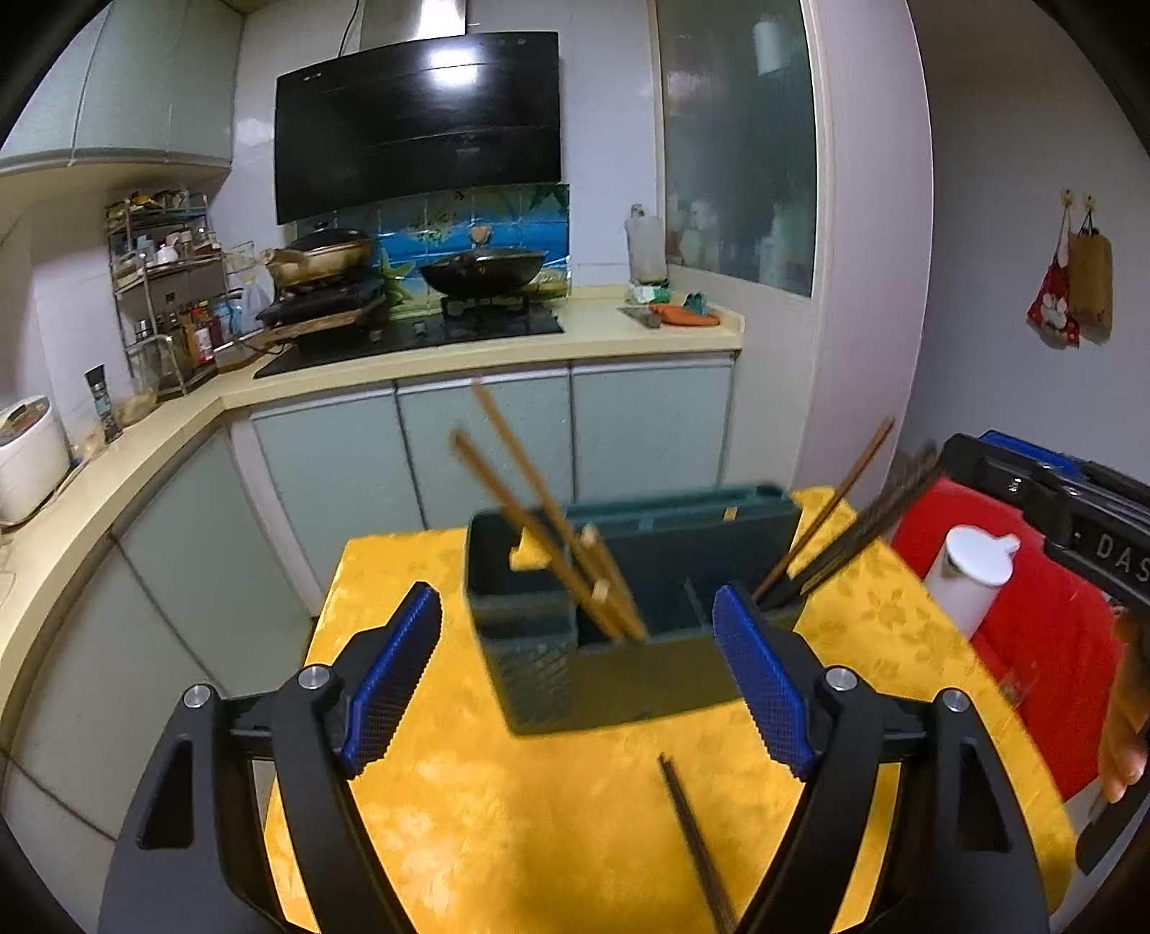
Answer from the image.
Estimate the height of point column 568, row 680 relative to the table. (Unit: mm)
Roughly 83 mm

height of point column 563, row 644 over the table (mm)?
Roughly 122 mm

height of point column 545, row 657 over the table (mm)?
Roughly 110 mm

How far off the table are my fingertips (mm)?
Roughly 220 mm

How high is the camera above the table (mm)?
Roughly 317 mm

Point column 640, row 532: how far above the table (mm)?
Roughly 161 mm

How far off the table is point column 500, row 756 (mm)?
Roughly 0 mm

